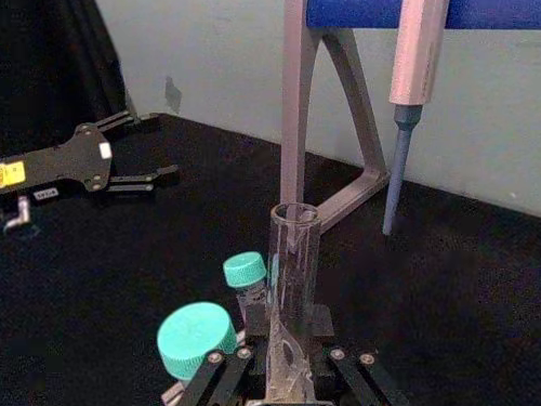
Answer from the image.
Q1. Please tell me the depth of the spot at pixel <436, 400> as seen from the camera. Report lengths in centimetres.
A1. 27.6 centimetres.

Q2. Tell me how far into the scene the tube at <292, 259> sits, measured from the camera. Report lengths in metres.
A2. 0.135 metres.

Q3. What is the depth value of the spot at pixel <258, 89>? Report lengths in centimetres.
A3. 63.6 centimetres.

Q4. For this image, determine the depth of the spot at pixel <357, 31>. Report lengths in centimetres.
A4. 45.9 centimetres.

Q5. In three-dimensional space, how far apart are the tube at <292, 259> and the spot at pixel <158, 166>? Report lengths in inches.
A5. 22.0 inches.

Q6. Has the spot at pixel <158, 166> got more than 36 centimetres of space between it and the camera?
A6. Yes.

